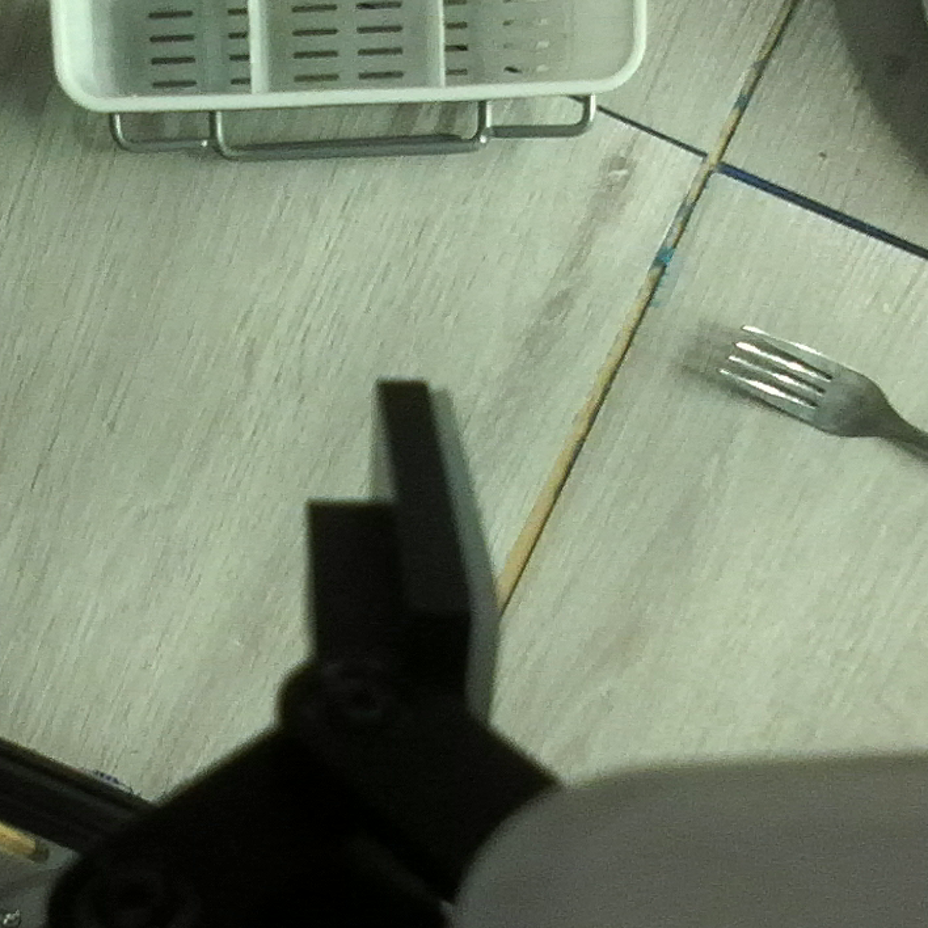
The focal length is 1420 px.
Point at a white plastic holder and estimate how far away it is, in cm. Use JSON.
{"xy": [405, 13], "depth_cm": 39.7}
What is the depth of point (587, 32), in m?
0.39
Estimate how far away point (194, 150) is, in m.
0.49
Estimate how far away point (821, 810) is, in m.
0.08
